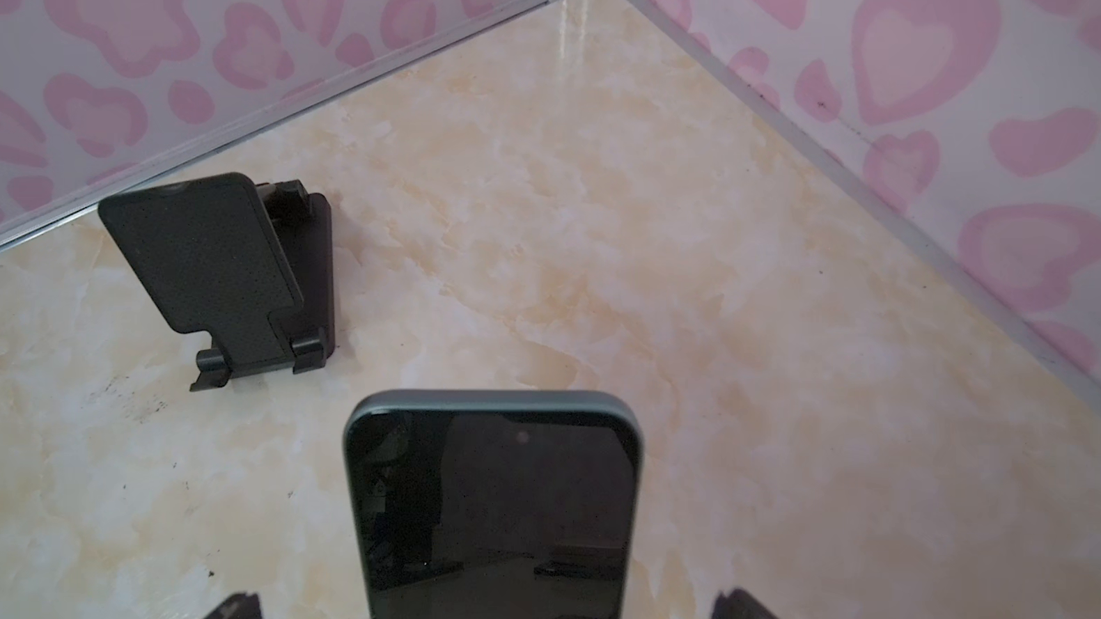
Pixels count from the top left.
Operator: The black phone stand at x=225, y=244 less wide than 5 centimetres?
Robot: No
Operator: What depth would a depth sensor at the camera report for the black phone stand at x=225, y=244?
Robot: Approximately 21.6 centimetres.
